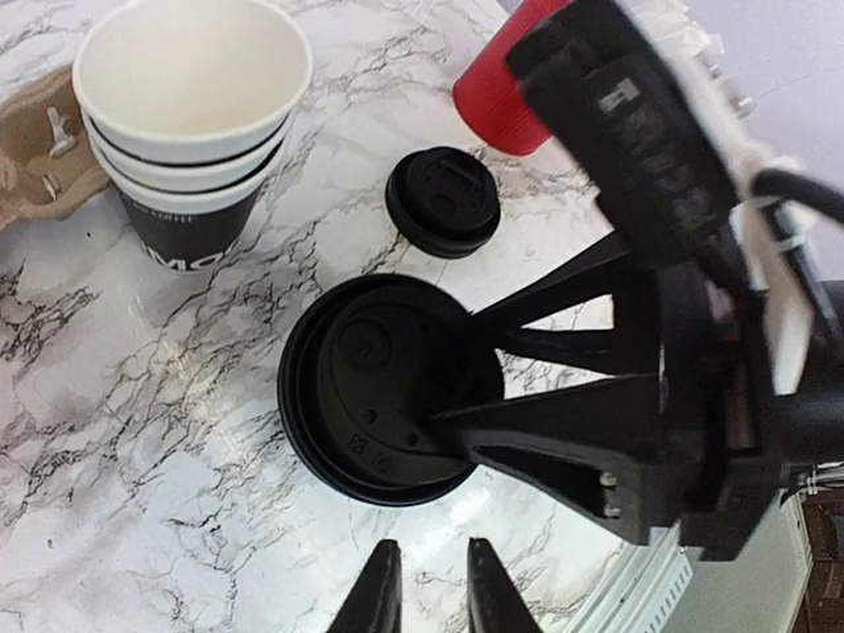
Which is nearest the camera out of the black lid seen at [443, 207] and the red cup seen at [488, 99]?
black lid
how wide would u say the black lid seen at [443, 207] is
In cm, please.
8.6
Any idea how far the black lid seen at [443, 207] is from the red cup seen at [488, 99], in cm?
13.1
